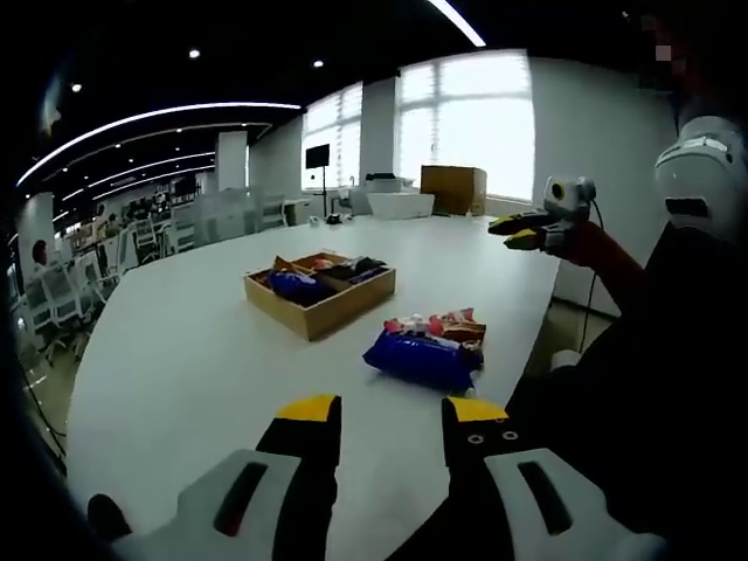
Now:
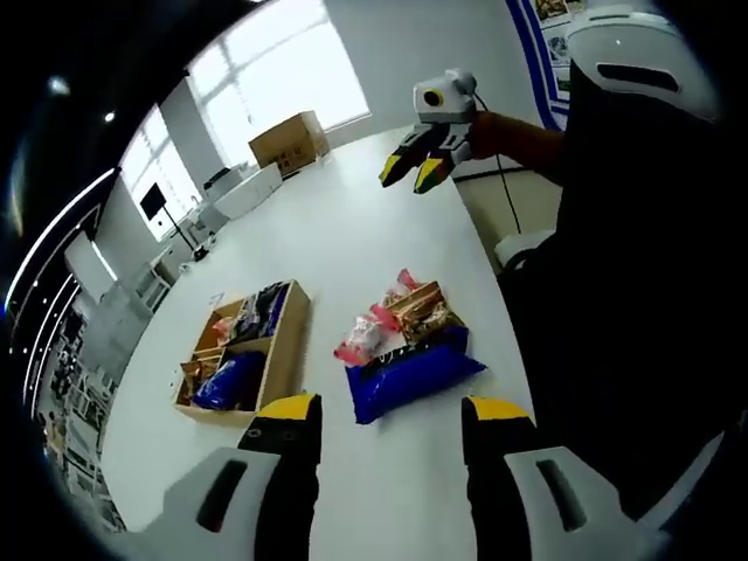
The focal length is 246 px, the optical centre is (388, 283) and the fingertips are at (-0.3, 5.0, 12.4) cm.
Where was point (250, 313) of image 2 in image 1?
[350, 265]
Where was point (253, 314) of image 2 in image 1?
[352, 264]
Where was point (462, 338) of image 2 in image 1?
[474, 361]
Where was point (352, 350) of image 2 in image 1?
[398, 325]
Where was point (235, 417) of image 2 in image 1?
[286, 307]
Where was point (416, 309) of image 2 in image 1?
[459, 332]
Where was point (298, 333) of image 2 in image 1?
[370, 300]
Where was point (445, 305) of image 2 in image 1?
[480, 344]
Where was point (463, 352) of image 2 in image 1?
[469, 371]
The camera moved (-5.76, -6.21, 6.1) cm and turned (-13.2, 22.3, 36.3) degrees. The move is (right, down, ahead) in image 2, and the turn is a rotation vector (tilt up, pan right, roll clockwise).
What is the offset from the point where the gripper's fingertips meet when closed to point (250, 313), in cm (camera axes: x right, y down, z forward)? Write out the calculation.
Match in image 1: (350, 265)
Lens distortion: too large to triangulate
Depth ≈ 27.0 cm
Right of the camera ≈ -17.1 cm
Down from the camera ≈ 3.7 cm
From the fingertips = (right, down, depth) − fingertips = (-17.1, 3.7, 27.0) − (-0.3, 5.0, 12.4) = (-16.8, -1.3, 14.6) cm
Is that point where the fingertips would close? no
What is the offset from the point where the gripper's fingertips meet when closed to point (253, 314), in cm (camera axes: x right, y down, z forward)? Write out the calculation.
Match in image 1: (352, 264)
Lens distortion: too large to triangulate
Depth ≈ 26.3 cm
Right of the camera ≈ -16.3 cm
Down from the camera ≈ 3.8 cm
From the fingertips = (right, down, depth) − fingertips = (-16.3, 3.8, 26.3) − (-0.3, 5.0, 12.4) = (-16.0, -1.2, 13.9) cm
Is that point where the fingertips would close? no
